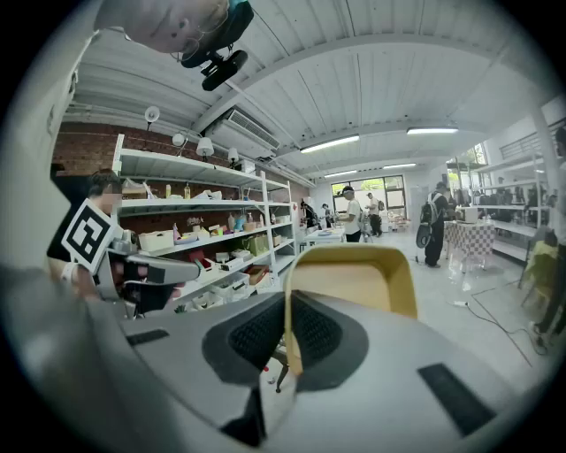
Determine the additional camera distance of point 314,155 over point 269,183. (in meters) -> 1.21 meters.
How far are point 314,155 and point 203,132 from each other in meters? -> 2.93 meters.
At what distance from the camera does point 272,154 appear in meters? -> 2.77 meters.
